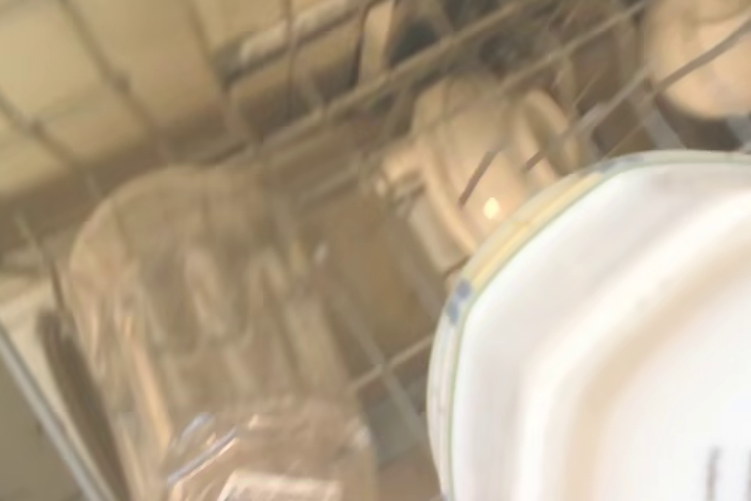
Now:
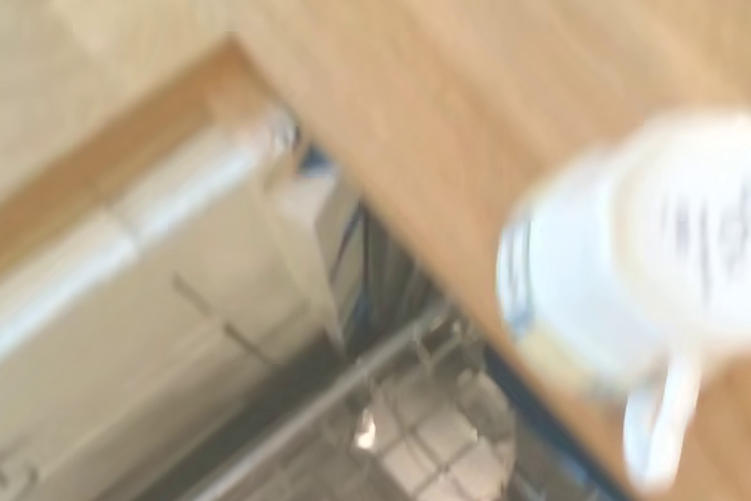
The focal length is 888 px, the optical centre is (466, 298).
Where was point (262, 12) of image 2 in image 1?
out of view
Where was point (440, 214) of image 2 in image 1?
out of view
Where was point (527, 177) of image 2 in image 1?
out of view
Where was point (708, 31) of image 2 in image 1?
out of view
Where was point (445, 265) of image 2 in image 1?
out of view
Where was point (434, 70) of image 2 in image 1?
out of view
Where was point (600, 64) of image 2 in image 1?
out of view
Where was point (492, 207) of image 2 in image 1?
out of view
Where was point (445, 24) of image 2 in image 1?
out of view
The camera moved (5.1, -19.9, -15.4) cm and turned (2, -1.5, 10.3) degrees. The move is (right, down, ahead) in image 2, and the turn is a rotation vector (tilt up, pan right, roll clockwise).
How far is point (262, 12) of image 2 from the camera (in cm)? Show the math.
In image 1: out of view, so can't triangulate
Depth ≈ 28.1 cm
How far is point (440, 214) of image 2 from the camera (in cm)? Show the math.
In image 1: out of view, so can't triangulate
Depth ≈ 28.1 cm
